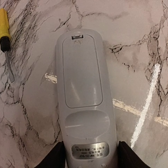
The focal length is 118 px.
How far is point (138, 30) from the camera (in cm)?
11.4
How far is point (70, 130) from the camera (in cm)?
8.2
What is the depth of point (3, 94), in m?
0.122
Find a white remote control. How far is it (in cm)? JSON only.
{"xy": [83, 94], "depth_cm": 8.7}
